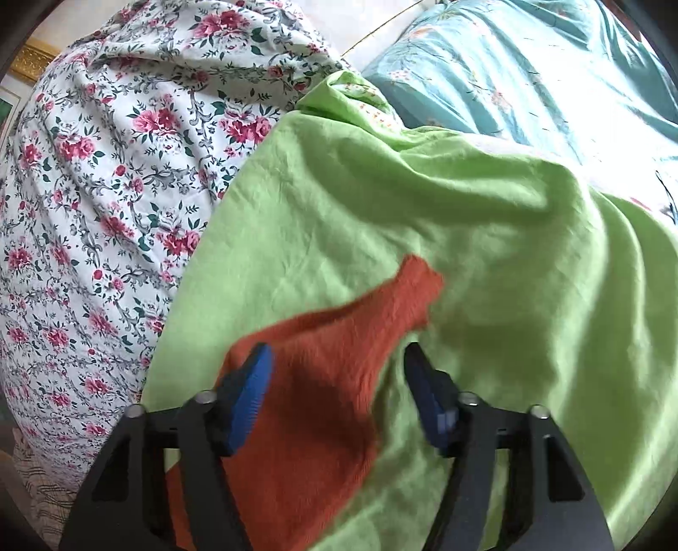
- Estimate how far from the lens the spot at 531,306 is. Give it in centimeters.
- Looks like 12.3 centimeters.
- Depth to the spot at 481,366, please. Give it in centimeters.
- Approximately 13.3 centimeters.
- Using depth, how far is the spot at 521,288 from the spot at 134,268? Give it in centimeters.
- It comes to 36.4 centimeters.
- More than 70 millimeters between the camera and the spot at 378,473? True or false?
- True.
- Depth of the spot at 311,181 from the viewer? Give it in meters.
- The depth is 0.198 meters.
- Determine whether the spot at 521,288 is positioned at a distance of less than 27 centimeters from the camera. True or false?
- True.
